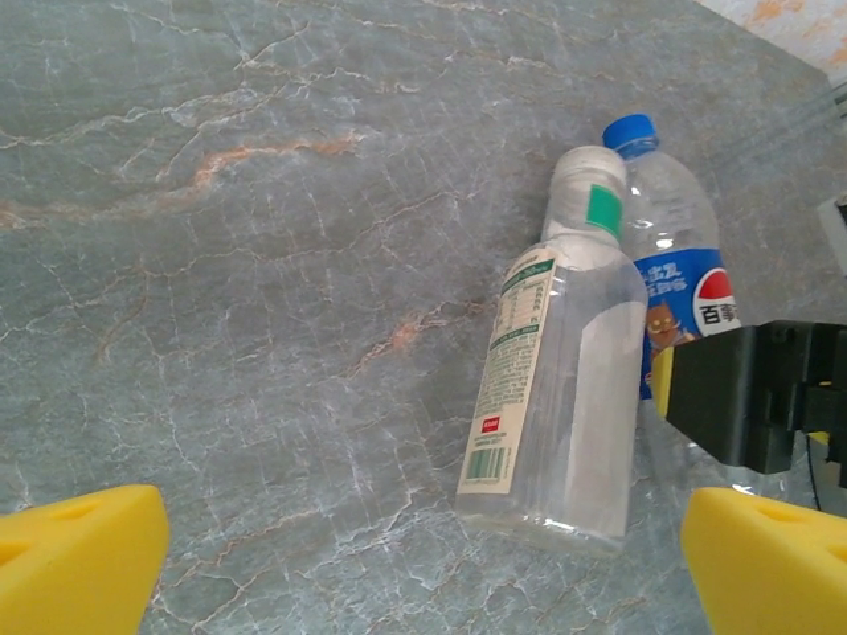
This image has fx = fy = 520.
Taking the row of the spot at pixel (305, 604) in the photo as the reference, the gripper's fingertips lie above it.
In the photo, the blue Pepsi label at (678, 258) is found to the right of the gripper.
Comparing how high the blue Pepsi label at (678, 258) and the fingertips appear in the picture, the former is higher.
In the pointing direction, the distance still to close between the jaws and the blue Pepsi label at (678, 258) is 19.0 cm.
